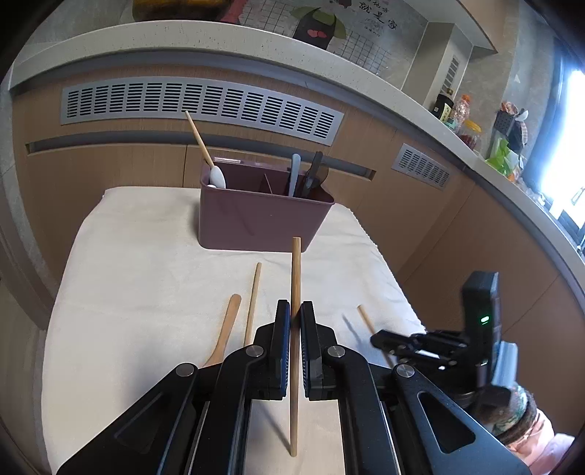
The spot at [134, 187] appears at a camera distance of 357mm.
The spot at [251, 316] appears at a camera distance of 254mm.
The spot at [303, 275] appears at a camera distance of 334mm.
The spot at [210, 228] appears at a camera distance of 286mm.
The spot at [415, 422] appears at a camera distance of 41mm.
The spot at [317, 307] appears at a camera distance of 297mm.
